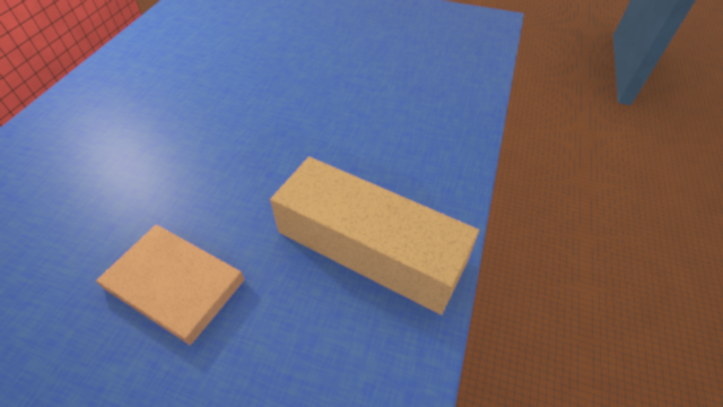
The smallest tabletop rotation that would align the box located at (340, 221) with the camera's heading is 61 degrees.
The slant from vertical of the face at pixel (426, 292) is 0 degrees.
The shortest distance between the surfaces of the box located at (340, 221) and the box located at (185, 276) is 0.055 m.
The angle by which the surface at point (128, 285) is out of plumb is 90 degrees.
